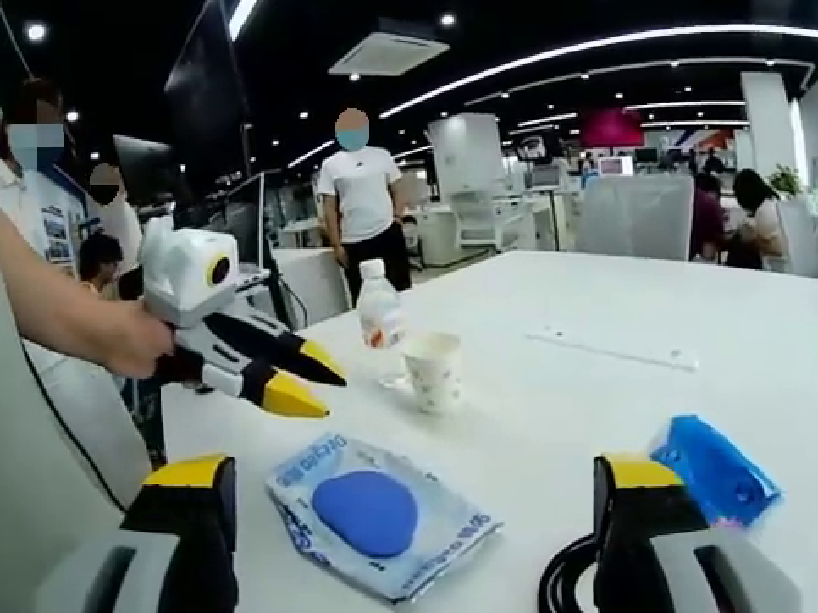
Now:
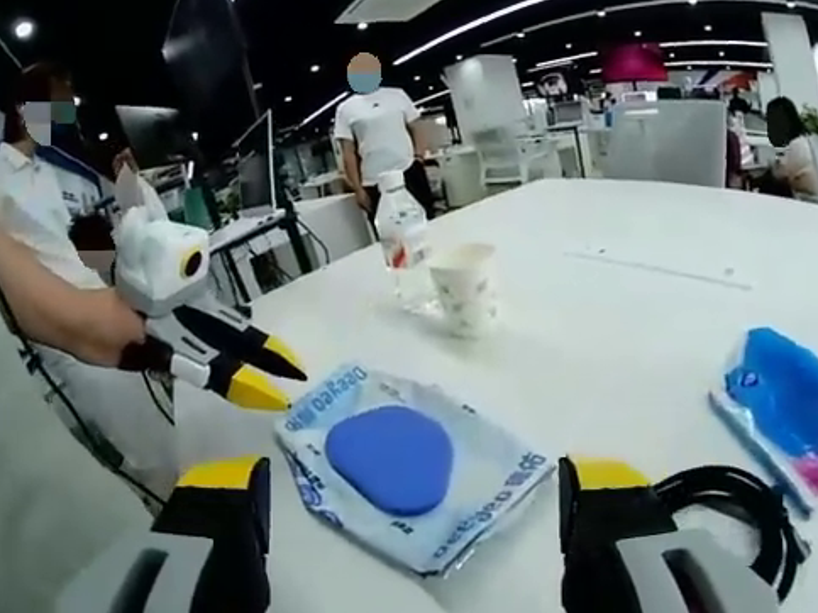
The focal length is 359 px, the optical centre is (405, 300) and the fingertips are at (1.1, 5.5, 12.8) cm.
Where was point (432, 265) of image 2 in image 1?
[406, 351]
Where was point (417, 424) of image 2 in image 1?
[389, 487]
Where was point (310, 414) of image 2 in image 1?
[299, 472]
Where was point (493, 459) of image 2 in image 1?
[450, 517]
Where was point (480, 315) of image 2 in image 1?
[444, 397]
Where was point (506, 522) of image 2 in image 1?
[458, 564]
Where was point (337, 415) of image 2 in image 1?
[322, 475]
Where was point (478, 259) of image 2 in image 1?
[446, 351]
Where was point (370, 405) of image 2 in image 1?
[349, 469]
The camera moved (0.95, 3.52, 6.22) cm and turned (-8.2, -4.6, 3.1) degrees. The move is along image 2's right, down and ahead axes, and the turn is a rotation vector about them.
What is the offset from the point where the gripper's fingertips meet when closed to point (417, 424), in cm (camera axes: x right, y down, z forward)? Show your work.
Match in image 1: (389, 487)
Lens distortion: too large to triangulate
Estimated depth ≈ 27.0 cm
Right of the camera ≈ 1.0 cm
Down from the camera ≈ 9.7 cm
From the fingertips = (right, down, depth) − fingertips = (1.0, 9.7, 27.0) − (1.1, 5.5, 12.8) = (-0.1, 4.2, 14.2) cm
Between the fingers? no
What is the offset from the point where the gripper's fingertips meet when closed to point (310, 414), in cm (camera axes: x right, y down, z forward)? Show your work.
Match in image 1: (299, 472)
Lens distortion: too large to triangulate
Estimated depth ≈ 30.6 cm
Right of the camera ≈ -8.6 cm
Down from the camera ≈ 10.3 cm
From the fingertips = (right, down, depth) − fingertips = (-8.6, 10.3, 30.6) − (1.1, 5.5, 12.8) = (-9.7, 4.8, 17.8) cm
Between the fingers? no
